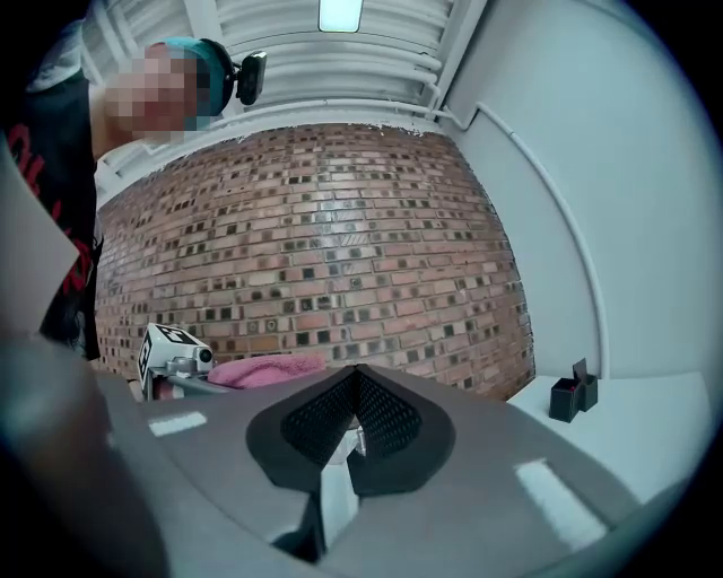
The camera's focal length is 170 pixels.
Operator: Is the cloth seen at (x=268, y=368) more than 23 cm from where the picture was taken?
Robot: Nope
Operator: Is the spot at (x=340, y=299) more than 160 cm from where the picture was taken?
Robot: Nope
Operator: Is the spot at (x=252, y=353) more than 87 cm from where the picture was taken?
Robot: Nope
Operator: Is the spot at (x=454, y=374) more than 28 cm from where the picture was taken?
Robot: Yep
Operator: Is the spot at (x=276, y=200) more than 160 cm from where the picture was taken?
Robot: Nope
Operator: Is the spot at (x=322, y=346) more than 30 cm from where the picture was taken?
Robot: Yep
